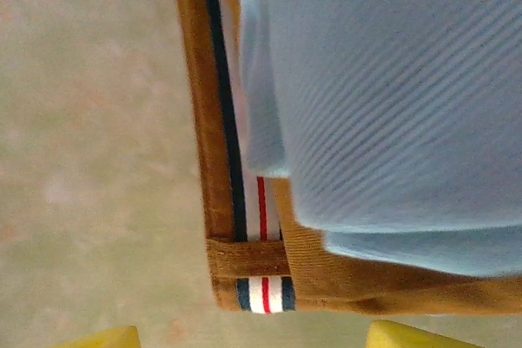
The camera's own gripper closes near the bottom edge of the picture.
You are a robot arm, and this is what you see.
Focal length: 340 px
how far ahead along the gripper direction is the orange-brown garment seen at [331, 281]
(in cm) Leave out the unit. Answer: 1.0
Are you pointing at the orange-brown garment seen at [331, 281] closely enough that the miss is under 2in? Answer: Yes
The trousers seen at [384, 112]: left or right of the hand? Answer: right
